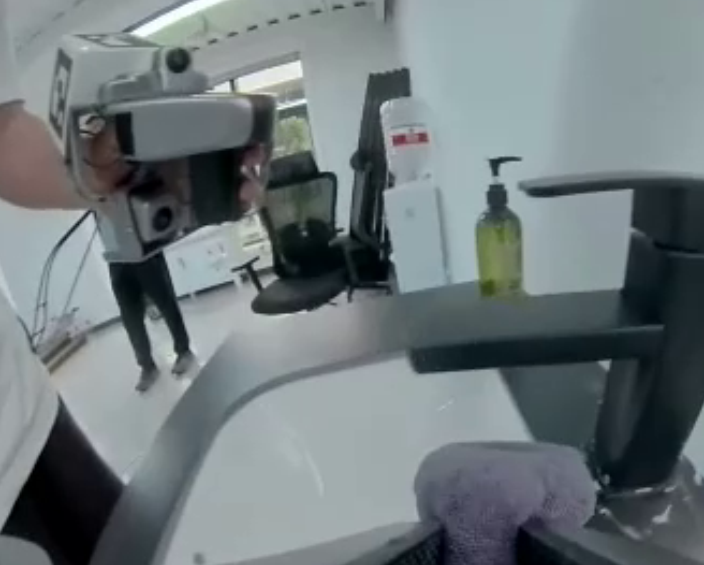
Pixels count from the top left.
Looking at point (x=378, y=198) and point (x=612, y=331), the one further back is point (x=378, y=198).
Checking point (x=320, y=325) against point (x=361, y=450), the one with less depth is point (x=361, y=450).
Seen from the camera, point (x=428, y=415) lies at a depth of 276mm.
